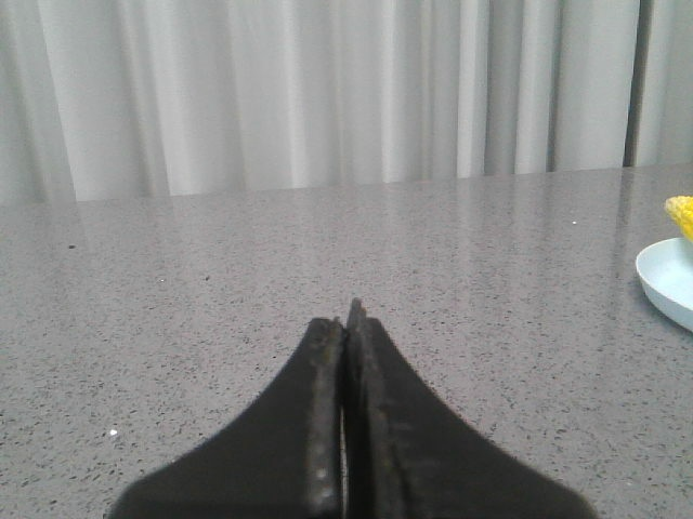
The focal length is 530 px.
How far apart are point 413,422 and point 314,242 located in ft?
1.485

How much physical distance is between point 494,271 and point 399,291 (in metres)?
0.086

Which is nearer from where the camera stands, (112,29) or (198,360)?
(198,360)

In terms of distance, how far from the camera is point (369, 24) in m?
0.711

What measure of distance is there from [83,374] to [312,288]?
0.170 meters

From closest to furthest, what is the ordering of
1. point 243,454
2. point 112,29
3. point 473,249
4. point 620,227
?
point 243,454 → point 473,249 → point 620,227 → point 112,29

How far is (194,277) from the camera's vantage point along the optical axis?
455 mm

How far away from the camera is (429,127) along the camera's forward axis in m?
0.764

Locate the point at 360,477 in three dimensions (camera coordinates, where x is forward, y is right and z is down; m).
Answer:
(0.085, 0.002, 0.038)

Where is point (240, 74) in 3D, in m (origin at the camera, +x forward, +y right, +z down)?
(0.726, -0.145, -0.220)

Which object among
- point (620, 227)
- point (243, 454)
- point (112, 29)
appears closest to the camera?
point (243, 454)

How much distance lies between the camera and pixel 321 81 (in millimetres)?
732

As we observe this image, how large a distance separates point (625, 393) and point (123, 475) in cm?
24.7

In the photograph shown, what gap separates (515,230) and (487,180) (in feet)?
0.781

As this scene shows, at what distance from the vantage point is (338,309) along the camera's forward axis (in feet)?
1.255

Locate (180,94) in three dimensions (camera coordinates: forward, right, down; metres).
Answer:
(0.712, -0.223, -0.188)

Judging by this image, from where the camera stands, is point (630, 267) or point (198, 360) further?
point (630, 267)

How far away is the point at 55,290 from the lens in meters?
0.444

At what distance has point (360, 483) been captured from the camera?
0.084 m

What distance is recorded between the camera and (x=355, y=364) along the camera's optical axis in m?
0.104

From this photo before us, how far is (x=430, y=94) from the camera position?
0.749 m

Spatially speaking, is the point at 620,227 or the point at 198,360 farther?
the point at 620,227

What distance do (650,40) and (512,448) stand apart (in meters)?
0.700
